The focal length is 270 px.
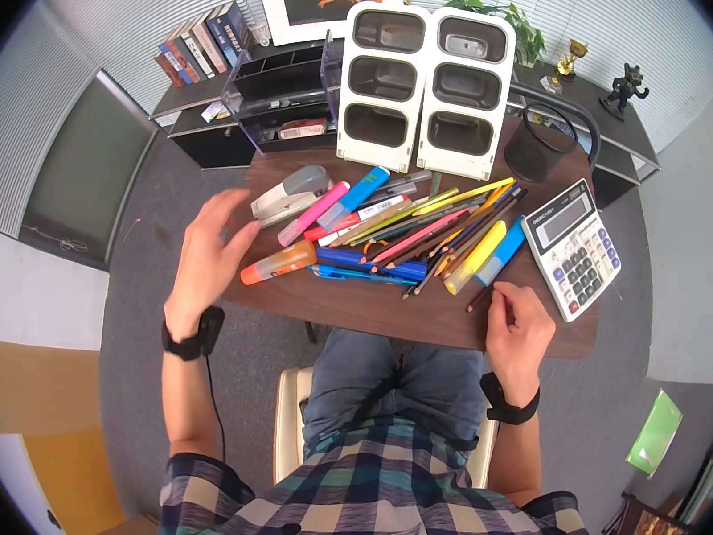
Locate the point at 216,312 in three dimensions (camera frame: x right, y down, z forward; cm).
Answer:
(-17.8, 5.7, 31.1)

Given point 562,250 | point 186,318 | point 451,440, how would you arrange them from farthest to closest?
point 451,440, point 562,250, point 186,318

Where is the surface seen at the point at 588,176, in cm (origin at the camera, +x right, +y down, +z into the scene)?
(40.8, -16.0, 33.2)

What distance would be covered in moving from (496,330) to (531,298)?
5.4cm

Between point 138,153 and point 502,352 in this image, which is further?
point 138,153

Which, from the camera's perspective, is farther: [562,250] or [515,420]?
[562,250]

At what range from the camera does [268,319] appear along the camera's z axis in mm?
1130

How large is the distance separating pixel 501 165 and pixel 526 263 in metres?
0.153

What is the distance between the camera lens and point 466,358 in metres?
0.494

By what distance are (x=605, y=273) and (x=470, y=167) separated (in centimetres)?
26.9

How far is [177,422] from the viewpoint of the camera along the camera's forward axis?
0.832 ft

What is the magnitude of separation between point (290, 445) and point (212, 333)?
0.435m

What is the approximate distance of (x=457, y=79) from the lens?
32.5 cm

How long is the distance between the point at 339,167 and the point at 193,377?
342mm

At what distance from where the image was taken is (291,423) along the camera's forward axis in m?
0.584

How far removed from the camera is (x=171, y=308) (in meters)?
0.260

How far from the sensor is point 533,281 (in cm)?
31.2

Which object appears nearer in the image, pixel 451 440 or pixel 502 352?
pixel 502 352

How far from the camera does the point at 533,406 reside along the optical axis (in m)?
0.262

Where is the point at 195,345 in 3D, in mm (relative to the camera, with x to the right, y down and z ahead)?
(-194, 93, 278)

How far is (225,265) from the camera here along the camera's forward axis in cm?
27.9

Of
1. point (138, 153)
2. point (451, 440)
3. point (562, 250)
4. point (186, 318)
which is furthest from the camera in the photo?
point (138, 153)

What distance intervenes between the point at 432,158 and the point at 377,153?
0.246ft
